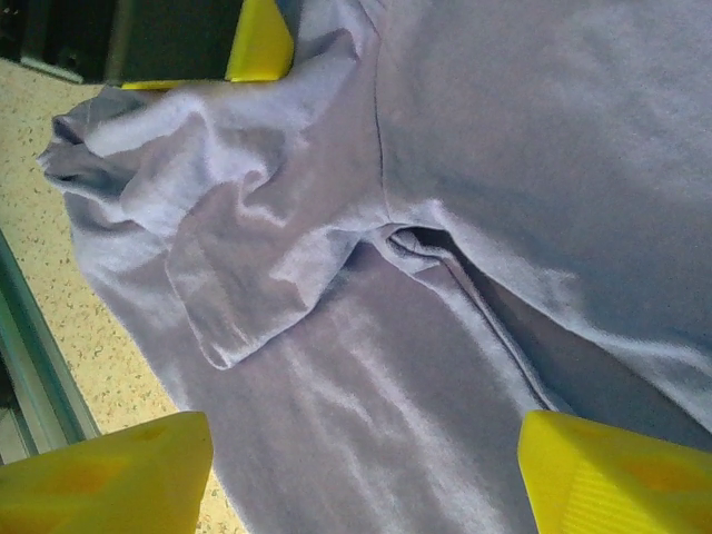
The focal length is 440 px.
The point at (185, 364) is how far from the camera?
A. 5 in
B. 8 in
B.
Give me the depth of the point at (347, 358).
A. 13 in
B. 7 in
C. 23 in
B.
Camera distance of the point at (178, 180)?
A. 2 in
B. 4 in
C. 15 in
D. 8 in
D.
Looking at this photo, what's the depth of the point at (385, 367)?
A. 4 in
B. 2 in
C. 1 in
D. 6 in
D.
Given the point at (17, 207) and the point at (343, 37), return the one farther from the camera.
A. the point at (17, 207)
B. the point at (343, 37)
A.
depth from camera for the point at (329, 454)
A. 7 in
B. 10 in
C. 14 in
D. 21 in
A.
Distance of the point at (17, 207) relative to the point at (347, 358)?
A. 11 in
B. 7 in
A.
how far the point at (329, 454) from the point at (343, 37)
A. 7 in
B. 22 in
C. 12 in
A.
